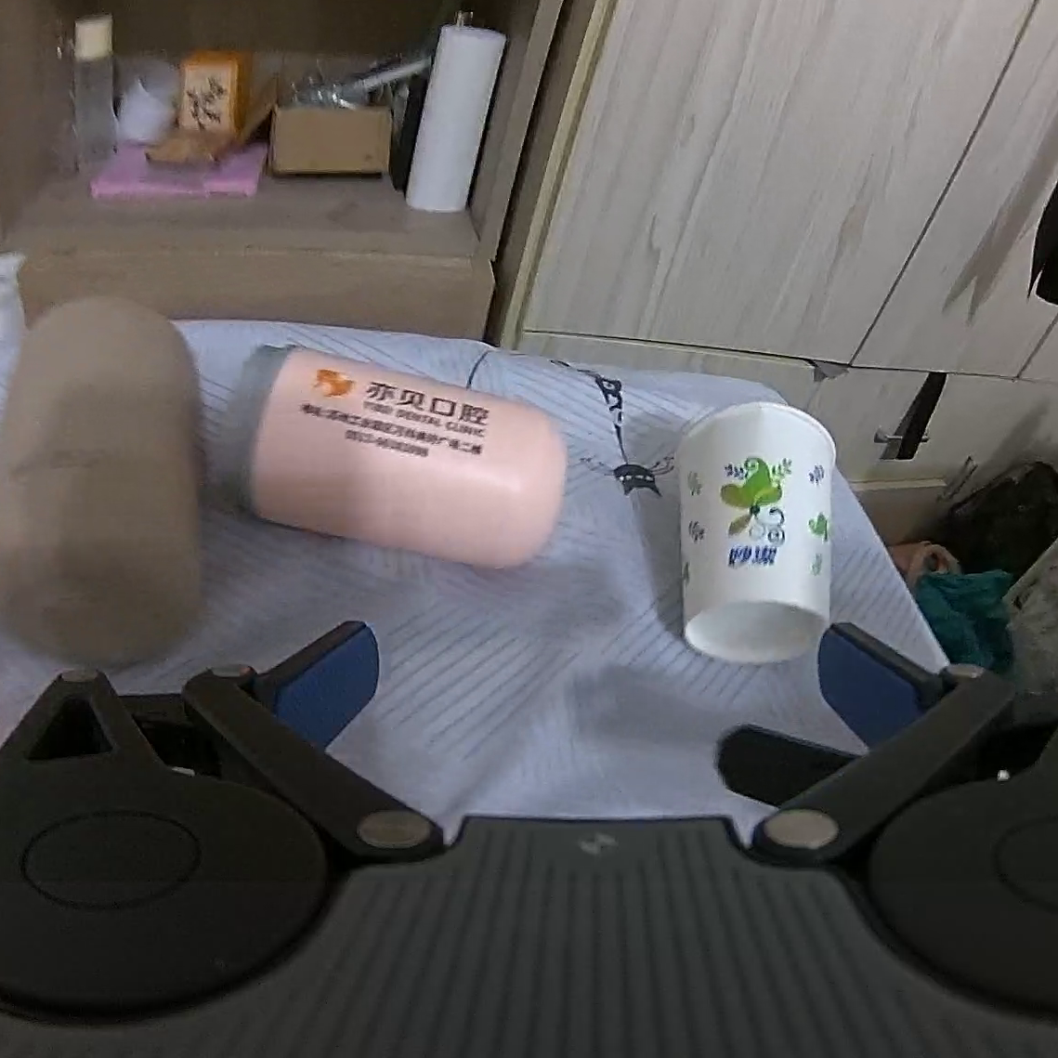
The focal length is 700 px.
What is the length of the white paper cup at pixel (754, 535) at its widest or tallest, whichever is longer? 10.1 centimetres
How much is the width of the pink cup at pixel (410, 462)? 6.0 centimetres
checking depth order, the brown cup at pixel (91, 489) or the white paper cup at pixel (754, 535) nearer the camera? the brown cup
Depth reading at the pink cup at pixel (410, 462)? 21.4 centimetres
how wide would u say the white paper cup at pixel (754, 535) is 5.8 centimetres
What is the distance between the camera and the cloth-covered table at pixel (510, 636)? 23.6 centimetres
